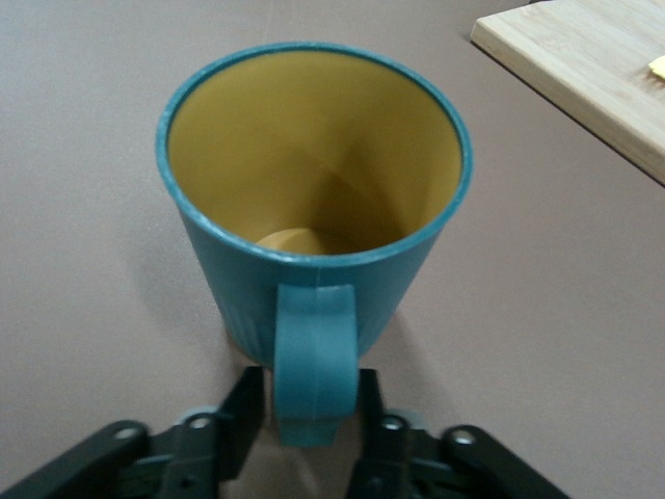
<question>Give the depth of the surface at (525, 314) relative to the camera.</question>
<answer>About 19.1 centimetres</answer>
<question>Give an estimate of the distance between the surface at (147, 412) and the surface at (430, 30).</question>
<answer>About 34.0 centimetres</answer>
<question>Could you estimate how far the surface at (513, 384) is from the camera?</question>
<answer>About 17.2 centimetres</answer>
<question>The surface at (430, 30) — depth?</question>
<answer>About 33.3 centimetres</answer>
<question>Compare the depth of the surface at (503, 63) and the surface at (288, 89). Which is farther?</question>
<answer>The surface at (503, 63)</answer>
<question>Tell me how far into the scene the surface at (496, 321) sits, measured from the camera.</question>
<answer>About 18.8 centimetres</answer>
<question>Estimate how far from the lens the surface at (147, 412) is.</question>
<answer>About 15.2 centimetres</answer>
